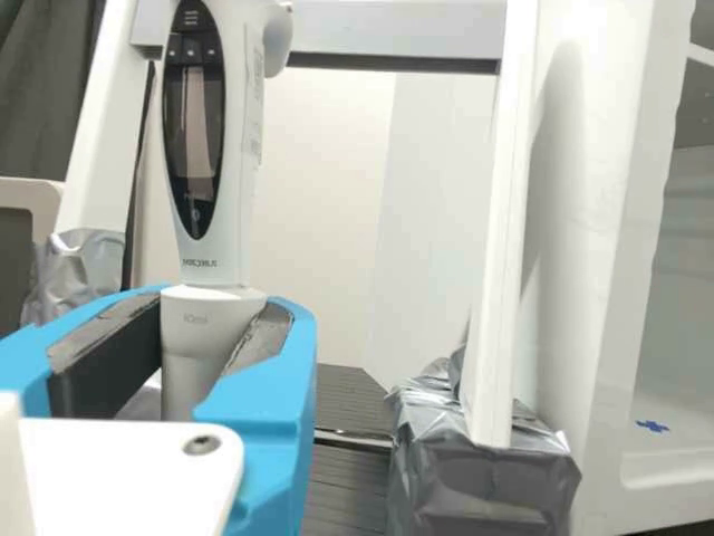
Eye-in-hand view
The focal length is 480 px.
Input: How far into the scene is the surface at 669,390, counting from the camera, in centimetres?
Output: 51.8 cm.
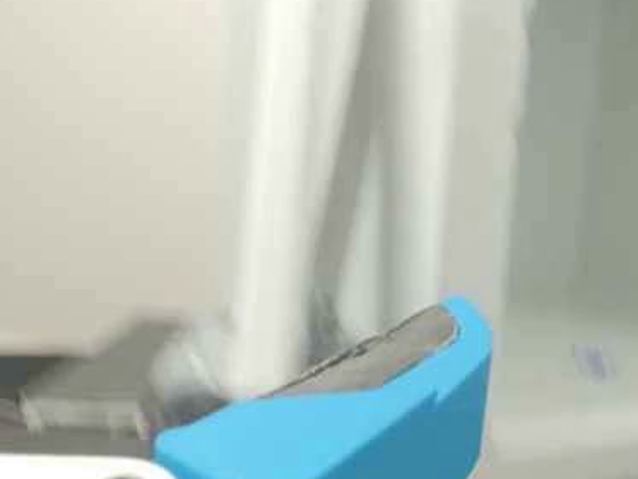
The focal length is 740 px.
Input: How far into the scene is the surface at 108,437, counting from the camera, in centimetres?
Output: 53.9 cm.
